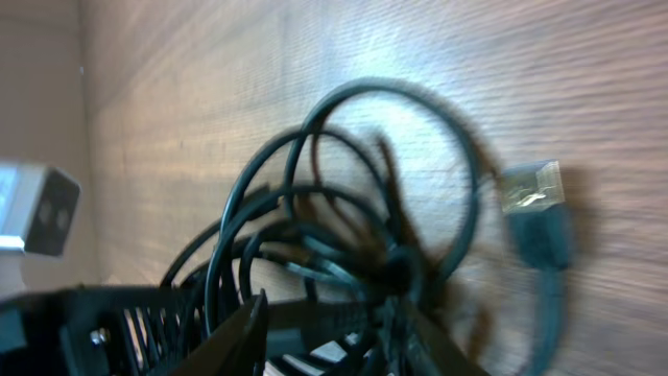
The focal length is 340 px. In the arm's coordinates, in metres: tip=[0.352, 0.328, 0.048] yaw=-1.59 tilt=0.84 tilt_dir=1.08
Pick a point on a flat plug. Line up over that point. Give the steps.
Flat plug: at (533, 188)
Going straight down, the gripper lands at: (435, 265)
Offset right in the image ≈ 0.034 m
Offset up in the image ≈ 0.034 m
Image right, in the arm's axes = (cos(yaw), sin(yaw)) = (cos(-1.59), sin(-1.59)) = (-0.019, -1.000)
Image up, in the arm's axes = (-sin(yaw), cos(yaw)) = (1.000, -0.019)
Move = offset right × image right + offset up × image up = 0.034 × (-0.019, -1.000) + 0.034 × (1.000, -0.019) = (0.033, -0.035) m
Goal = tip + move = (0.352, 0.328) + (0.033, -0.035) = (0.385, 0.293) m
Distance to move = √(0.033² + (-0.035)²) = 0.048 m
Lined up to begin with (within 0.02 m)? 0.048 ≥ 0.02, so no
